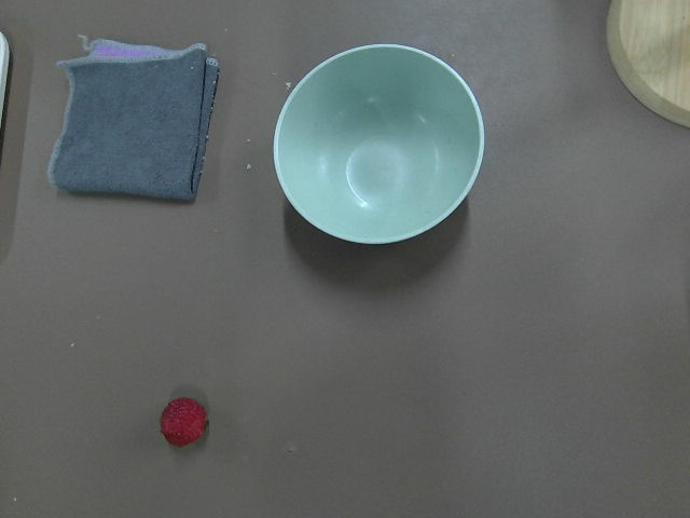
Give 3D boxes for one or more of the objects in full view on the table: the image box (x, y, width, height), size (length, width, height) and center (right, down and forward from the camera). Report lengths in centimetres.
red strawberry: [160, 397, 48, 50]; [3.1, 2.5, 3.1]; [-10.9, 11.2, 34.7] cm
mint green bowl: [274, 44, 210, 200]; [13.0, 12.8, 5.4]; [2.5, -7.3, 34.7] cm
gray cloth: [47, 40, 172, 161]; [13.2, 12.9, 1.6]; [-17.3, -11.4, 40.5] cm

